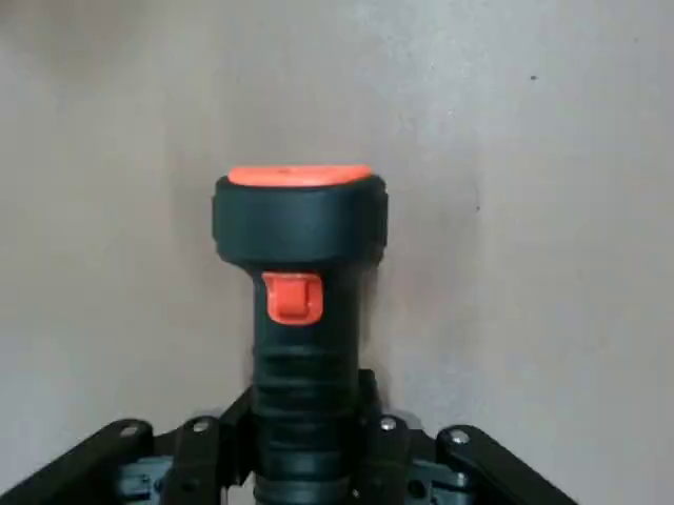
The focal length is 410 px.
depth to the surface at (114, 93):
19.3 cm.
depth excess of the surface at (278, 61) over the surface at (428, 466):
8.1 cm.
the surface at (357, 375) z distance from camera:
13.2 cm.
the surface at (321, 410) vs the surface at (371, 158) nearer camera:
The surface at (321, 410).
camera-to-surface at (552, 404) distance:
17.8 cm.
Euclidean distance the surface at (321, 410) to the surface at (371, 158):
10.8 cm.
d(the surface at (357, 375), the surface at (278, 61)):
13.8 cm.
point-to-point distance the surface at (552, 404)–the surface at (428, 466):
10.9 cm.
